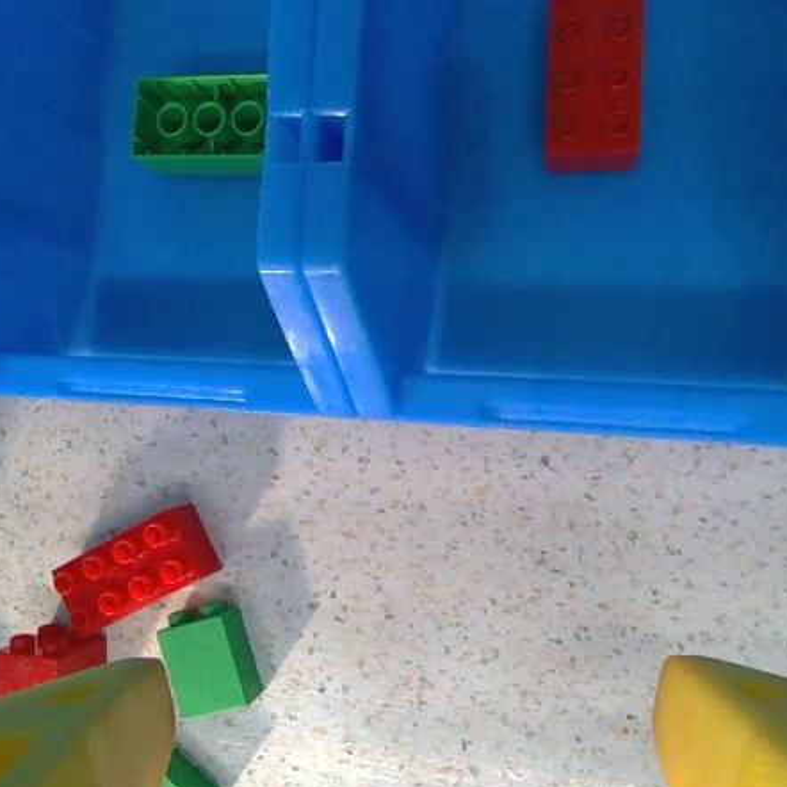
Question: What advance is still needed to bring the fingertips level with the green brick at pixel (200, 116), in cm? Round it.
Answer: 23 cm

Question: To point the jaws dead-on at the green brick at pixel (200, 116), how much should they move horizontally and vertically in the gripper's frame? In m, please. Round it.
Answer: Left 0.08 m / up 0.06 m

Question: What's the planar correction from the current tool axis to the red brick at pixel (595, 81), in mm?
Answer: Right 63 mm / up 76 mm

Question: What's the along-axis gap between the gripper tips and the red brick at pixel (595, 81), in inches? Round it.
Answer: 8 in

